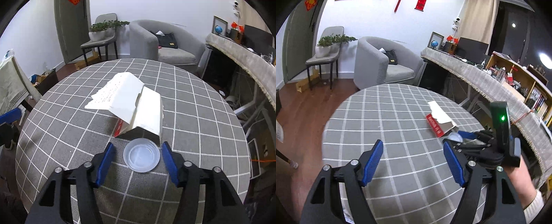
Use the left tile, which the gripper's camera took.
Q: Check which of the grey checked cloth near (198, 107) and pixel (173, 58) is farther from the camera. Tell me briefly.
A: Pixel (173, 58), I'd say.
Q: What's the range from the camera to pixel (101, 167)? Answer in a sentence.
A: I'd say 2.9 inches.
Q: the depth at pixel (103, 188)? Answer in a sentence.
A: It's about 3.7 inches away.
Q: What's the spatial distance between pixel (156, 101) and the grey checked cloth near (198, 107)? Tell me briefly.
A: Approximately 3.7 inches.
Q: What's the range from the camera to pixel (156, 101)? Answer in a sentence.
A: I'd estimate 5.4 inches.
